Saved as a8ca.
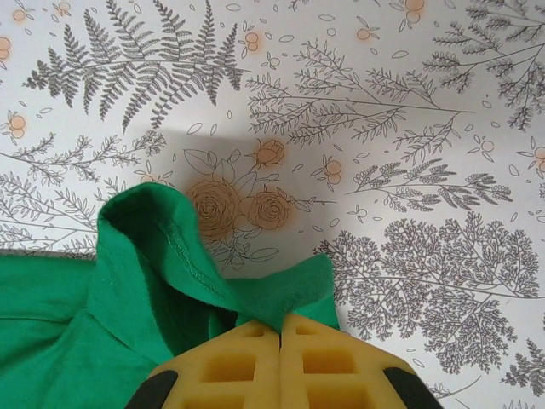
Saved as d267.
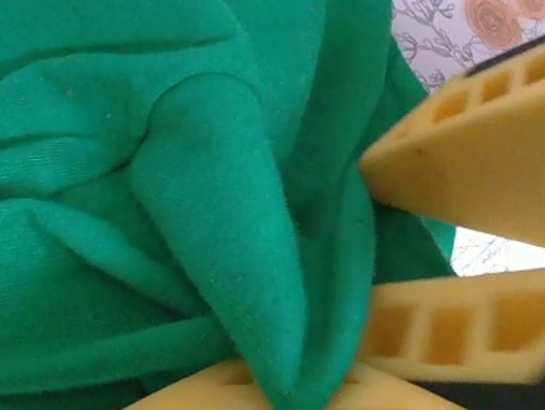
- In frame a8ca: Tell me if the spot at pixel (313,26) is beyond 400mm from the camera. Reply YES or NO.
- NO
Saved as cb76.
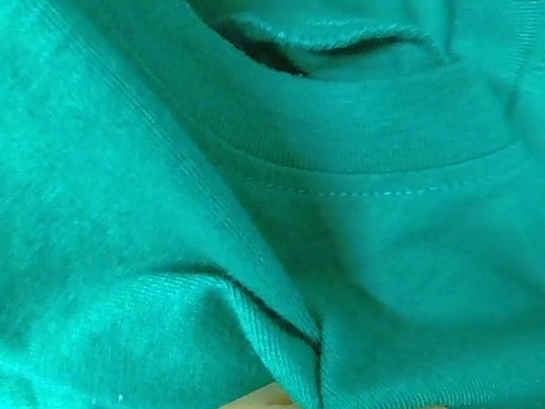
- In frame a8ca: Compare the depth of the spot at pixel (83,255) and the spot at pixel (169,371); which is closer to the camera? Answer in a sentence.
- Checking the spot at pixel (83,255) against the spot at pixel (169,371), the one with less depth is the spot at pixel (169,371).
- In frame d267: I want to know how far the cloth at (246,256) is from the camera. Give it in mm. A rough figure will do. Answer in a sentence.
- The z-distance from the camera to the cloth at (246,256) is 86mm.
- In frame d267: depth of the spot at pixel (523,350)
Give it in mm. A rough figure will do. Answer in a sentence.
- The depth of the spot at pixel (523,350) is 79mm.
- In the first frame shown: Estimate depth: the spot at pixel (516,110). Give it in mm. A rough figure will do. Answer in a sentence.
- Seen from the camera, the spot at pixel (516,110) lies at a depth of 227mm.
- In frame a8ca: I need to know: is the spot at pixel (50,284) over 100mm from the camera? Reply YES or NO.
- YES
